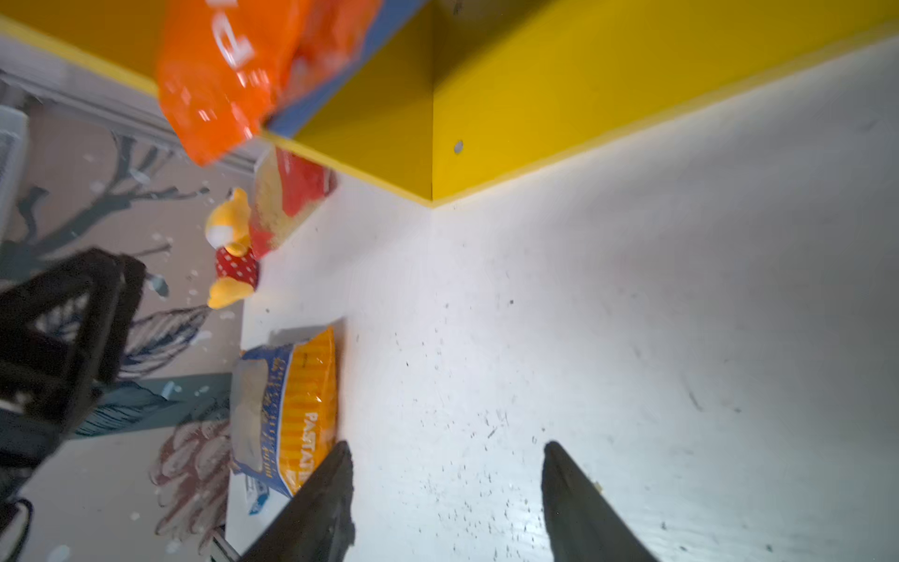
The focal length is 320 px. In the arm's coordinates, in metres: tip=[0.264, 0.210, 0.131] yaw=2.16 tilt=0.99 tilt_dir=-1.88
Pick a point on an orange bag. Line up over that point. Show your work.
Orange bag: pixel (248, 55)
Where the gripper would land: (590, 409)
Offset right in the image ≈ -0.040 m
Offset up in the image ≈ 0.123 m
Image right, in the arm's axes = (cos(yaw), sin(yaw)) = (cos(2.16), sin(2.16)) = (-0.556, 0.831)
Image up, in the arm's axes = (-sin(yaw), cos(yaw)) = (-0.831, -0.556)
Move = offset right * image right + offset up * image up = -0.040 * (-0.556, 0.831) + 0.123 * (-0.831, -0.556) = (-0.080, -0.102) m
New position = tip + move = (0.264, 0.210) + (-0.080, -0.102) = (0.184, 0.108) m
Distance to move = sqrt((-0.080)^2 + (-0.102)^2) = 0.130 m
Already lined up (within 0.02 m)? 0.130 >= 0.02, so no
